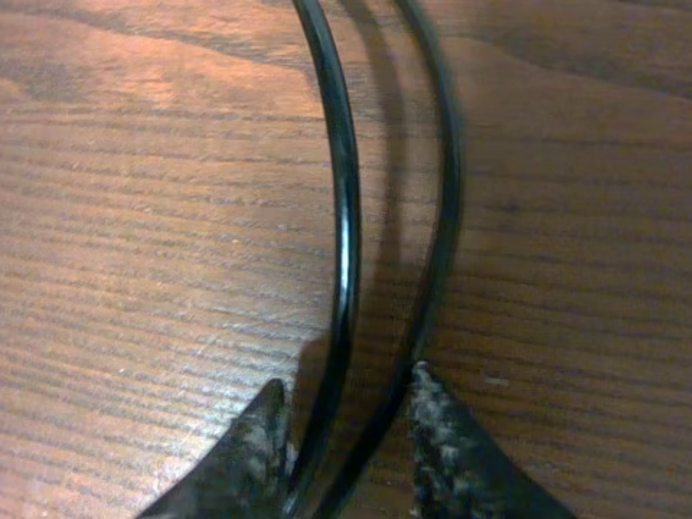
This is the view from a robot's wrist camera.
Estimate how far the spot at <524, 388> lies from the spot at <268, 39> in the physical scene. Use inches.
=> 3.9 inches
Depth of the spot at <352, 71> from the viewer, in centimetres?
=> 10.8 centimetres
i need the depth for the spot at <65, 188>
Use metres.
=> 0.119 metres
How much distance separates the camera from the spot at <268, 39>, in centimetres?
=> 11.3 centimetres
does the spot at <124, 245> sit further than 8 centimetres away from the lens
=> yes
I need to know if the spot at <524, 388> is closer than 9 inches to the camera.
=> yes
